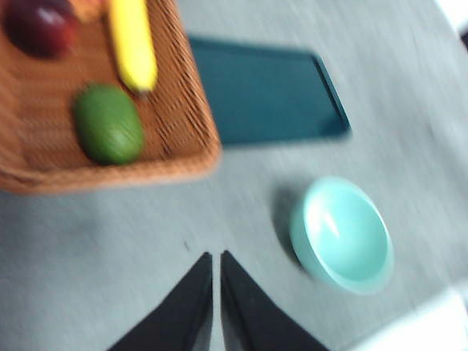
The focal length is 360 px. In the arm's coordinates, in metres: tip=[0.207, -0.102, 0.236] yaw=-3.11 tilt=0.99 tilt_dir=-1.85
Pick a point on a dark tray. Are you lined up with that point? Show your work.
Dark tray: at (268, 90)
Where the gripper would land, going straight down: (101, 344)
Offset right in the picture ≈ 0.171 m
Offset up in the picture ≈ 0.331 m
Picture right, in the arm's axes = (cos(yaw), sin(yaw)) = (cos(-3.11), sin(-3.11)) = (-1.000, -0.032)
Picture up, in the arm's axes = (-sin(yaw), cos(yaw)) = (0.032, -1.000)
Move = offset right × picture right + offset up × picture up = 0.171 × (-1.000, -0.032) + 0.331 × (0.032, -1.000) = (-0.160, -0.336) m
Goal = tip + move = (0.207, -0.102) + (-0.160, -0.336) = (0.047, -0.438) m
Distance to move = √((-0.160)² + (-0.336)²) = 0.372 m
Lined up (within 0.02 m)? 0.372 ≥ 0.02, so no
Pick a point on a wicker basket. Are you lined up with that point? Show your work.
Wicker basket: at (187, 153)
Where the gripper would land, going straight down: (101, 344)
Offset right in the picture ≈ 0.046 m
Offset up in the picture ≈ 0.170 m
Picture right, in the arm's axes = (cos(yaw), sin(yaw)) = (cos(-3.11), sin(-3.11)) = (-1.000, -0.032)
Picture up, in the arm's axes = (-sin(yaw), cos(yaw)) = (0.032, -1.000)
Move = offset right × picture right + offset up × picture up = 0.046 × (-1.000, -0.032) + 0.170 × (0.032, -1.000) = (-0.041, -0.171) m
Goal = tip + move = (0.207, -0.102) + (-0.041, -0.171) = (0.166, -0.273) m
Distance to move = √((-0.041)² + (-0.171)²) = 0.176 m
Lined up (within 0.02 m)? 0.176 ≥ 0.02, so no
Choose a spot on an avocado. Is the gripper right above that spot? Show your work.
Avocado: at (110, 124)
Where the gripper would land, going straight down: (101, 344)
Offset right in the picture ≈ -0.033 m, after correcting for the viewing angle (in raw pixels, the point is right of the landing spot)
Offset up in the picture ≈ 0.156 m
Picture right, in the arm's axes = (cos(yaw), sin(yaw)) = (cos(-3.11), sin(-3.11)) = (-1.000, -0.032)
Picture up, in the arm's axes = (-sin(yaw), cos(yaw)) = (0.032, -1.000)
Move = offset right × picture right + offset up × picture up = -0.033 × (-1.000, -0.032) + 0.156 × (0.032, -1.000) = (0.038, -0.155) m
Goal = tip + move = (0.207, -0.102) + (0.038, -0.155) = (0.245, -0.257) m
Distance to move = √(0.038² + (-0.155)²) = 0.160 m
Lined up (within 0.02 m)? 0.160 ≥ 0.02, so no
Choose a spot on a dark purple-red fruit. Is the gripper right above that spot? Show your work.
Dark purple-red fruit: at (38, 21)
Where the gripper would land, going straight down: (101, 344)
Offset right in the picture ≈ -0.107 m
Offset up in the picture ≈ 0.242 m
Picture right, in the arm's axes = (cos(yaw), sin(yaw)) = (cos(-3.11), sin(-3.11)) = (-1.000, -0.032)
Picture up, in the arm's axes = (-sin(yaw), cos(yaw)) = (0.032, -1.000)
Move = offset right × picture right + offset up × picture up = -0.107 × (-1.000, -0.032) + 0.242 × (0.032, -1.000) = (0.115, -0.239) m
Goal = tip + move = (0.207, -0.102) + (0.115, -0.239) = (0.322, -0.341) m
Distance to move = √(0.115² + (-0.239)²) = 0.265 m
Lined up (within 0.02 m)? 0.265 ≥ 0.02, so no
